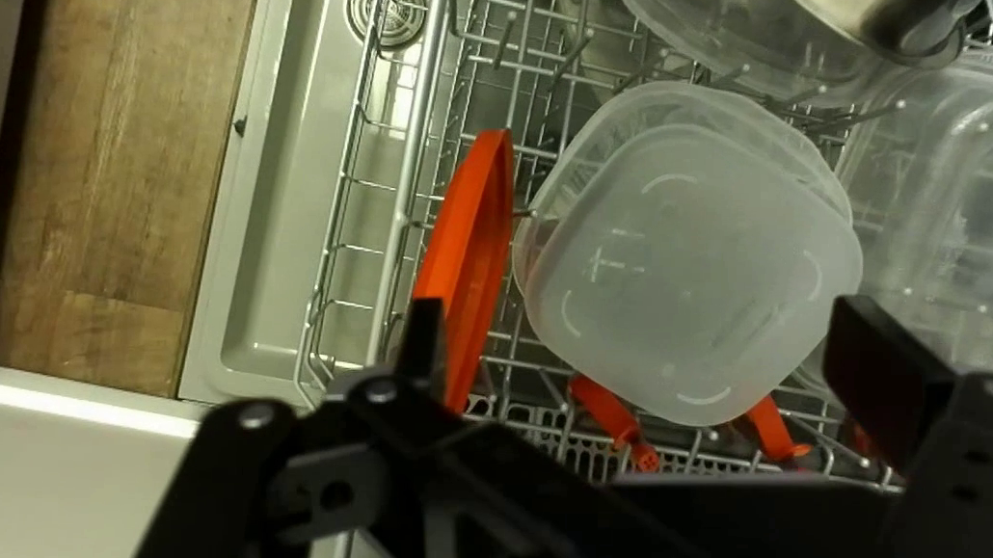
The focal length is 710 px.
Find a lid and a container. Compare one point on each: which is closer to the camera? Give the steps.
Lid: at (469, 246), depth ≈ 30.5 cm
Container: at (686, 251), depth ≈ 33.9 cm
Comparison: 30.5 < 33.9
Closer: lid
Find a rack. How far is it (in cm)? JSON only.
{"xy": [498, 69], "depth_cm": 43.5}
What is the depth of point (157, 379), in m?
0.91
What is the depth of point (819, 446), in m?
0.44
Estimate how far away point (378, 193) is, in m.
0.76
